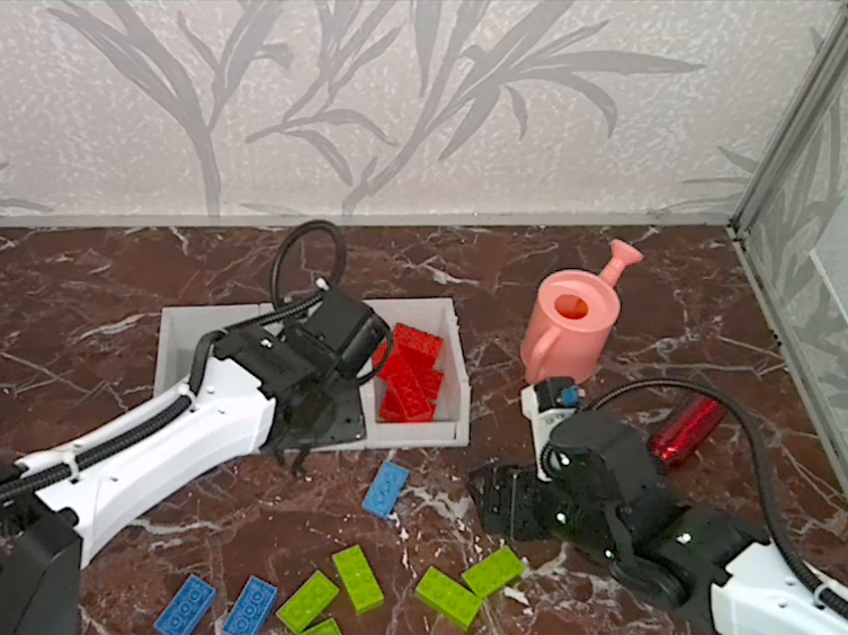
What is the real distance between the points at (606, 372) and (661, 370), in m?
0.072
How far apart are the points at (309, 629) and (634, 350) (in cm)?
56.0
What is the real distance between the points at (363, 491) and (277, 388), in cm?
40.6
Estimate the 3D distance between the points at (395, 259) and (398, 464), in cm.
32.4
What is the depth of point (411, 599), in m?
0.878
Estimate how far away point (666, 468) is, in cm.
94.5
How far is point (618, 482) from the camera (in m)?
0.627
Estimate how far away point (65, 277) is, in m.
1.171
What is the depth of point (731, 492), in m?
0.957
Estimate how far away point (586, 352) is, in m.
0.995
